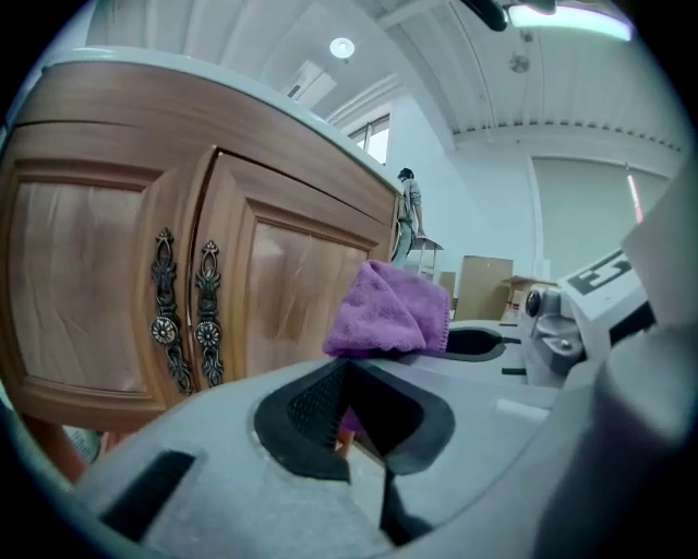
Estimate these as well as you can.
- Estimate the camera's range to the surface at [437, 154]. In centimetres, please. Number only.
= 214
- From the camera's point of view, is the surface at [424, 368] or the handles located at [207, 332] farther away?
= handles located at [207, 332]
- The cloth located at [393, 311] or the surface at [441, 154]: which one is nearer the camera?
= cloth located at [393, 311]
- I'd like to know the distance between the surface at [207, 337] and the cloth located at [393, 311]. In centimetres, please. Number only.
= 16
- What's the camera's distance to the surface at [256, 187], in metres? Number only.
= 0.13
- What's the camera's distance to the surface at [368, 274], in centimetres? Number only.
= 12
